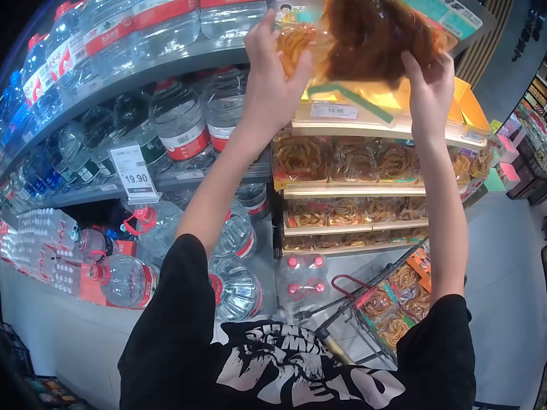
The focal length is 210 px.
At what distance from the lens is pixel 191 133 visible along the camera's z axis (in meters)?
0.539

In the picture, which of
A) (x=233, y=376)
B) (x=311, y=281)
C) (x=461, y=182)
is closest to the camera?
(x=233, y=376)

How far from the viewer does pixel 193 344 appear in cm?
23.0

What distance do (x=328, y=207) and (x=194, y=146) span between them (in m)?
0.638

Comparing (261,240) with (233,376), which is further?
(261,240)

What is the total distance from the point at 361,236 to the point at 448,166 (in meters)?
1.274

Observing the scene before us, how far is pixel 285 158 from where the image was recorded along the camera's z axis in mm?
662

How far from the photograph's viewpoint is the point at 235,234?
773 mm

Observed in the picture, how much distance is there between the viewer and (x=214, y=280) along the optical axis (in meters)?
0.533

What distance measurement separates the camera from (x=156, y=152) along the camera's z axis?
61.3cm

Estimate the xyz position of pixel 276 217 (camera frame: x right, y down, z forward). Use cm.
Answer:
(1.8, 8.8, 151.5)

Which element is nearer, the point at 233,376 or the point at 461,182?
the point at 233,376

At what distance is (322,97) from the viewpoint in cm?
28.9

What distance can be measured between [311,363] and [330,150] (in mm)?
618

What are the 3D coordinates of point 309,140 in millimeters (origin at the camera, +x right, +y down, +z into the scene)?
(107, -196, 617)

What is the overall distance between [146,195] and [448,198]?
80.1cm

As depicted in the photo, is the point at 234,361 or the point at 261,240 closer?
the point at 234,361

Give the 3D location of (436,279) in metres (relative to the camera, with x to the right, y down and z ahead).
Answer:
(0.252, 0.117, 0.242)

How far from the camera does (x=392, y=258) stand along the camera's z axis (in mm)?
1457

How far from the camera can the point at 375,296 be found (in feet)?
3.001

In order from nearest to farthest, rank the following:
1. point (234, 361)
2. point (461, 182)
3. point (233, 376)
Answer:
point (233, 376) < point (234, 361) < point (461, 182)

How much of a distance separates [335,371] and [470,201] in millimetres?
1516

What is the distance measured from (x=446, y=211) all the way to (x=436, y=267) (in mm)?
98
